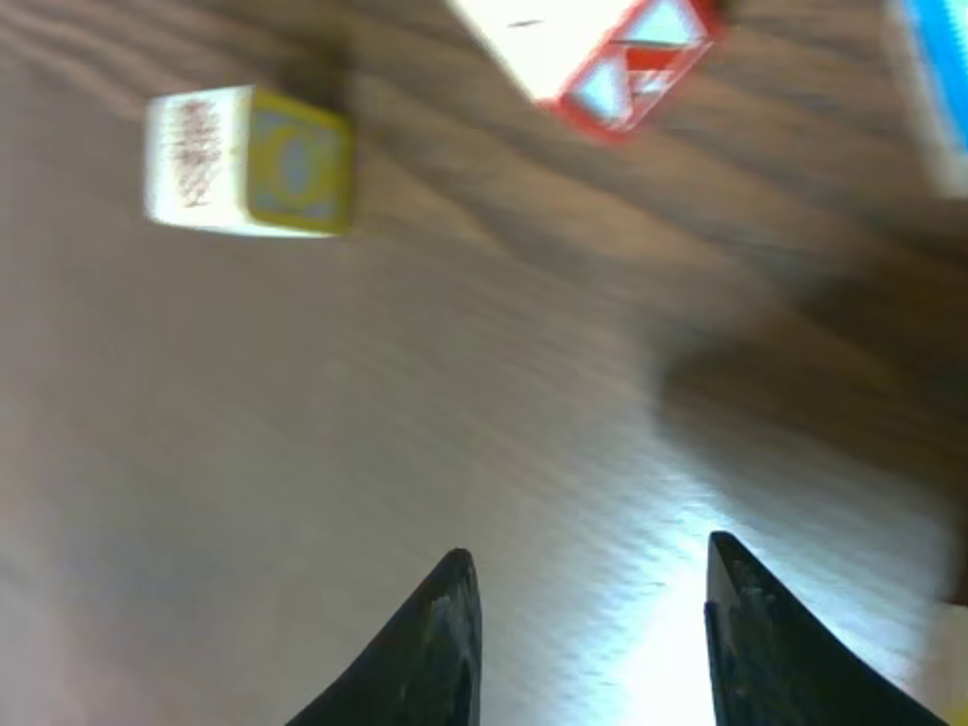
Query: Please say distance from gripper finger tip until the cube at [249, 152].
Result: 11.6 cm.
